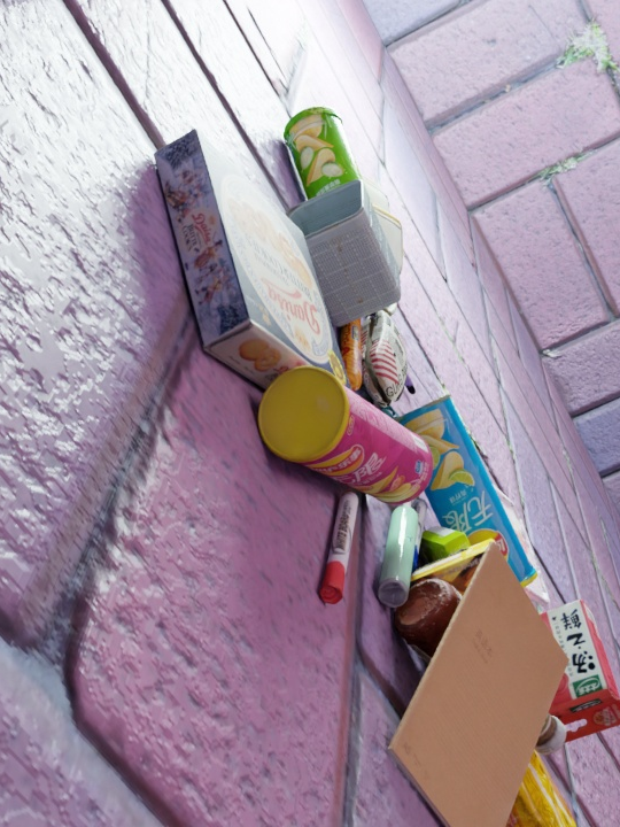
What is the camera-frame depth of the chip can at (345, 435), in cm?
85.4
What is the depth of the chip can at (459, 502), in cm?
108.7
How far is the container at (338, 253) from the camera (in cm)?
107.2
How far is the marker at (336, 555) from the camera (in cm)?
80.8
